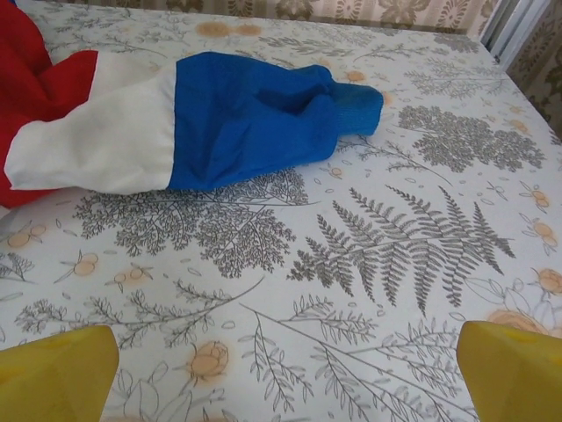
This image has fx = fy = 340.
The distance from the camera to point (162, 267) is 20.2 cm.
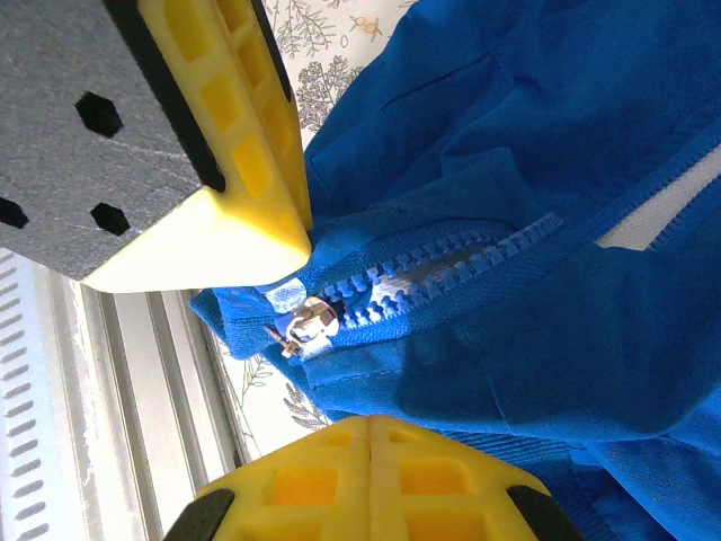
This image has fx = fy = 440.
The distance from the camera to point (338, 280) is 9.8 cm.
